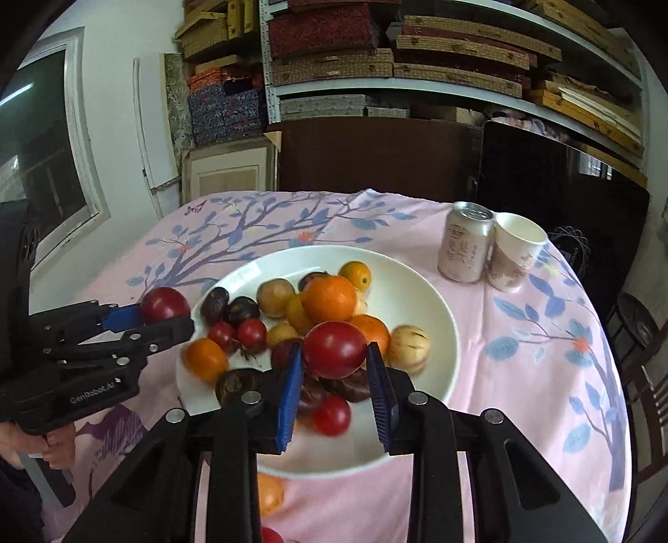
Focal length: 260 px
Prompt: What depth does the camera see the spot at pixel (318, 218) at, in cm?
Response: 44.4 cm

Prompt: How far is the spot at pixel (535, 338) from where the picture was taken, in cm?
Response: 21.3 cm

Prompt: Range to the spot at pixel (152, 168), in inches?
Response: 41.4 in

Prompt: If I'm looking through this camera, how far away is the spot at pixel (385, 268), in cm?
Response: 29.0 cm

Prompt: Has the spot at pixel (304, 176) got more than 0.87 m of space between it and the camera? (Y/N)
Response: Y

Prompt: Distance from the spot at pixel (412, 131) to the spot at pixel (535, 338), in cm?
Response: 92.8 cm

